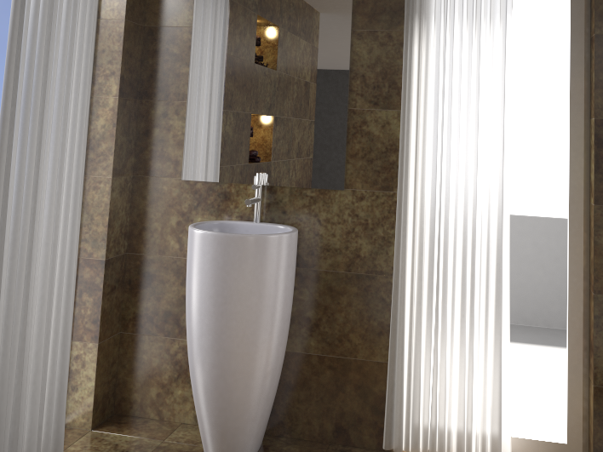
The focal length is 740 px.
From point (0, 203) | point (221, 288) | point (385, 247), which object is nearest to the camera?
point (0, 203)

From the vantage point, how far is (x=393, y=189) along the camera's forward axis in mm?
3268

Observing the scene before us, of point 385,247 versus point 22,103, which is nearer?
point 22,103

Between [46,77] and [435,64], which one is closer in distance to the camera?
[46,77]

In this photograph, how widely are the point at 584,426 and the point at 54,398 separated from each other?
2.14m

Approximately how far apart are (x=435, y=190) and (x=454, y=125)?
290mm

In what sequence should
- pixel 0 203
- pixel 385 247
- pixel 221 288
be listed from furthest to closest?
pixel 385 247
pixel 221 288
pixel 0 203

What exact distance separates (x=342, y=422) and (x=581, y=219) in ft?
4.39

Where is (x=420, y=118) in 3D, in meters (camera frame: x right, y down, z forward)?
(0.52, -0.46, 3.20)

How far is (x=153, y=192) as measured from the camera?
3539 mm

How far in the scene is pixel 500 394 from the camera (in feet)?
10.5

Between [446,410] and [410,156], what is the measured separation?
3.45 feet

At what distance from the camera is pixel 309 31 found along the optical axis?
10.7 feet

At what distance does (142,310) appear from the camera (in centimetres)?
361

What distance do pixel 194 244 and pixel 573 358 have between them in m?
1.65

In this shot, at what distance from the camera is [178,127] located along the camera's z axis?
11.4ft

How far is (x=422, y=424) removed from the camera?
10.8 ft

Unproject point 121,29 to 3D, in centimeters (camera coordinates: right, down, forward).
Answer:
(-83, -88, 328)

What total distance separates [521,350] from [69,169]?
10.9 ft

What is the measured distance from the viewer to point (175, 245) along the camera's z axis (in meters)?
3.54

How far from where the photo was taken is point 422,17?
3.14 meters

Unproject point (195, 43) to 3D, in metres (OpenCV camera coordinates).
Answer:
(-0.51, -0.85, 3.41)

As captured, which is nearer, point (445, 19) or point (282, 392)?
point (445, 19)
